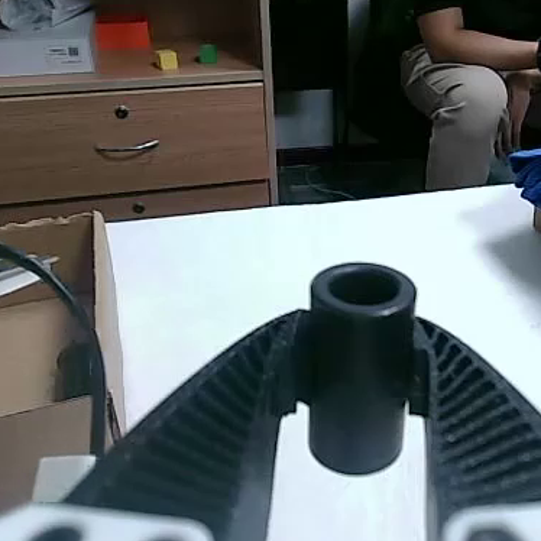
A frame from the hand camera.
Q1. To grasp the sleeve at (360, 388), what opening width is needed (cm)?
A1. 2.0

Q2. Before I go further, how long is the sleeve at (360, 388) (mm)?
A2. 42

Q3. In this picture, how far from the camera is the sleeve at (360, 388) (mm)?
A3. 122

